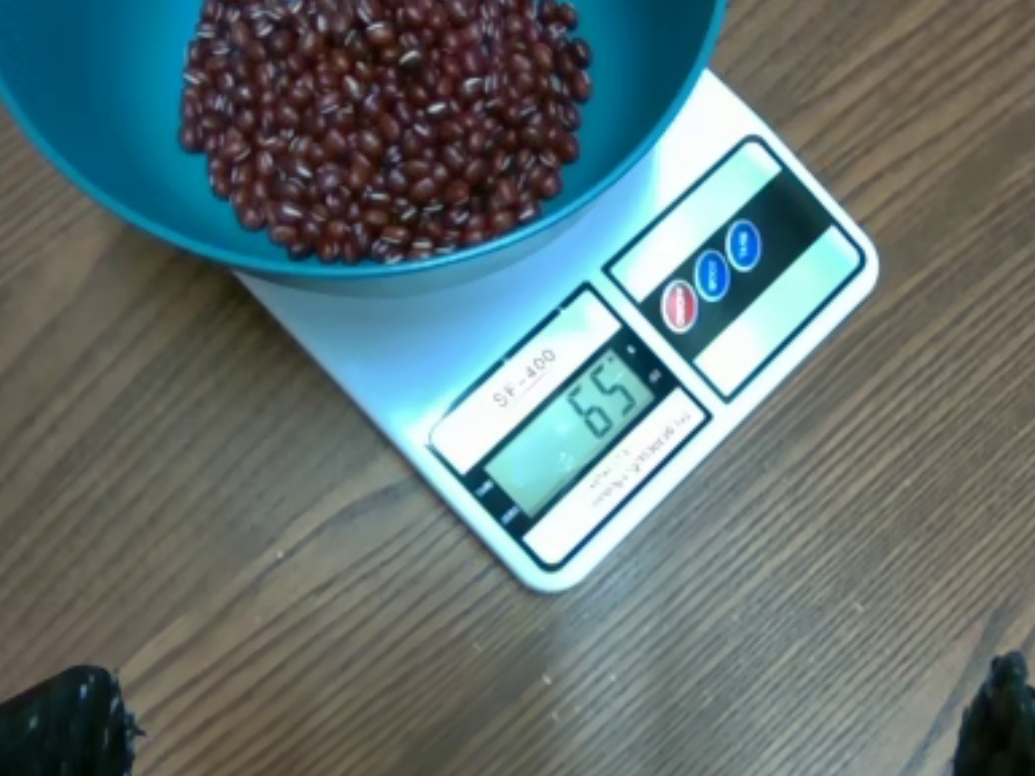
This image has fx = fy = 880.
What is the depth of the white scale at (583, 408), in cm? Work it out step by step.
Actual size ≈ 15.2 cm
Edge pixels: (397, 445), (757, 116)
Apparent size = √((757 - 397)² + (445 - 116)²) = 488 px
Distance = focal length × actual size / apparent size = 880 × 15.2 / 488 = 27.4 cm
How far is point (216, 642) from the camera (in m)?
0.254
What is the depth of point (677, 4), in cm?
21.6
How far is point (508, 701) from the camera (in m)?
0.257
